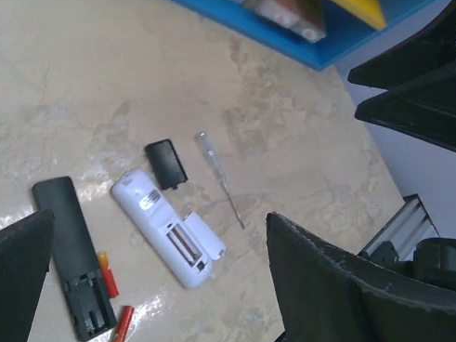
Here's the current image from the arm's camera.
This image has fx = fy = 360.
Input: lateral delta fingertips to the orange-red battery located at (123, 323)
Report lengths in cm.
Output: Just about 4.3 cm to the left.
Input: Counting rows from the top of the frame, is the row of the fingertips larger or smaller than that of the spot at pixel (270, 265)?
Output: The row number is smaller for the fingertips.
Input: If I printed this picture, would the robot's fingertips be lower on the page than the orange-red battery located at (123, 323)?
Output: No.
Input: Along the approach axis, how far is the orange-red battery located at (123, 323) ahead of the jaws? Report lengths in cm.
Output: Roughly 3.1 cm ahead of the tips.
